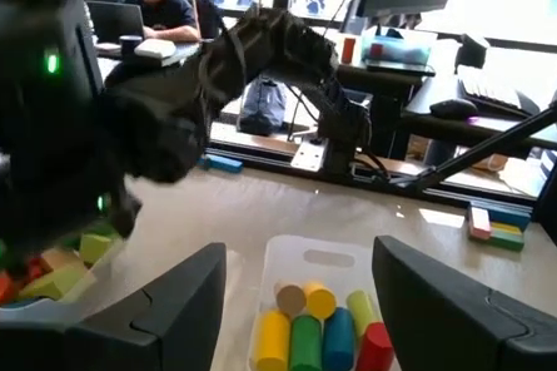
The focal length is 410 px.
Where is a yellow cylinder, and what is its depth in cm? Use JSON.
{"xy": [270, 351], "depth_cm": 36.7}
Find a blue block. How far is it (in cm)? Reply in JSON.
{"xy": [515, 218], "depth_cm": 63.3}
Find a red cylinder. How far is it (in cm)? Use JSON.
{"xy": [376, 357], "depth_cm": 35.0}
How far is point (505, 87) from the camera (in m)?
1.15
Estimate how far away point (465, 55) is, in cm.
191.1
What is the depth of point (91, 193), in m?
0.23
